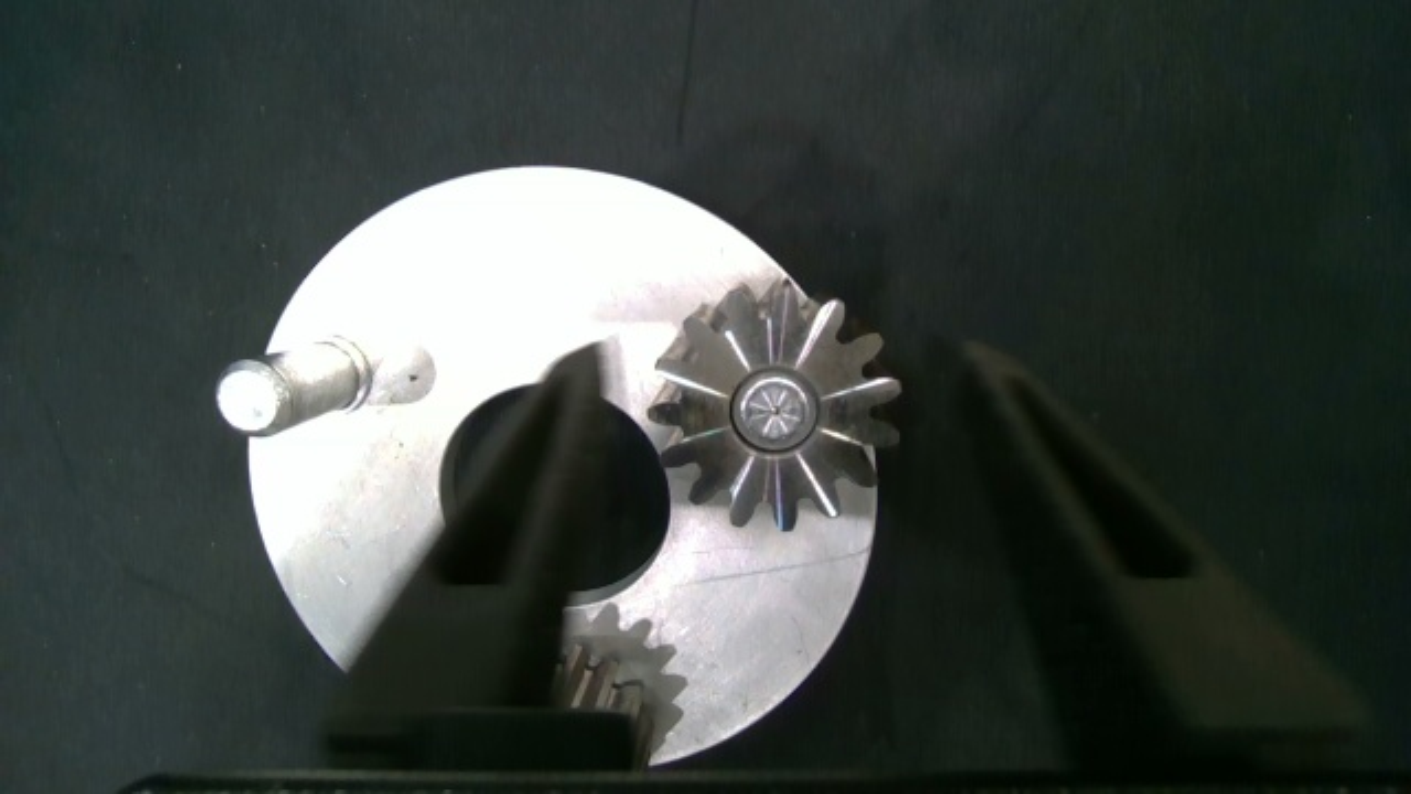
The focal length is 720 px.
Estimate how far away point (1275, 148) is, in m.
0.138
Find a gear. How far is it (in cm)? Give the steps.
Position in the image: (766, 400)
Edge pixels: (670, 348), (869, 459)
Size in the image = sqrt((869 - 670)^2 + (459 - 348)^2) = 228 px
Actual size ≈ 3.8 cm
Depth = focal length * actual size / size in the image = 720 * 3.8 / 228 = 12.0 cm
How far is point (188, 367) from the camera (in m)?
0.161
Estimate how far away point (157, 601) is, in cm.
17.3
